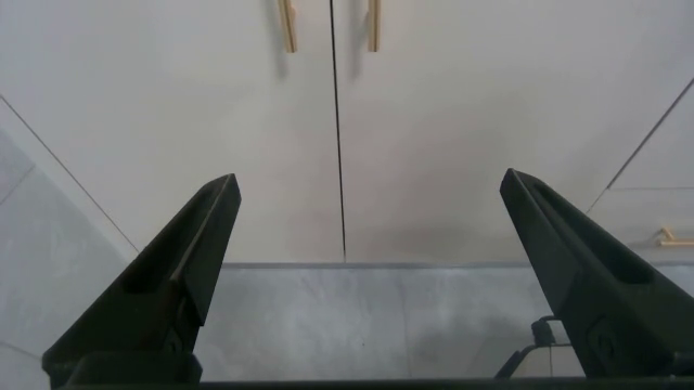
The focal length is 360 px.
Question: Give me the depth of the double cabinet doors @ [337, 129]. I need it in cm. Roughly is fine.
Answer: Maybe 47 cm.

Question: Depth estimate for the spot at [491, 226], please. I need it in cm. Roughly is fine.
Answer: It's 64 cm away.

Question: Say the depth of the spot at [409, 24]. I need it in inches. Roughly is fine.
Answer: About 14 in from the camera.

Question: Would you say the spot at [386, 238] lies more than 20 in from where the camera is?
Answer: Yep

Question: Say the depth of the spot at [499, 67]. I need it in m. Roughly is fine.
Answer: Looks like 0.40 m.

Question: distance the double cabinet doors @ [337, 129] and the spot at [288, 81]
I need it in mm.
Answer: Around 91 mm.

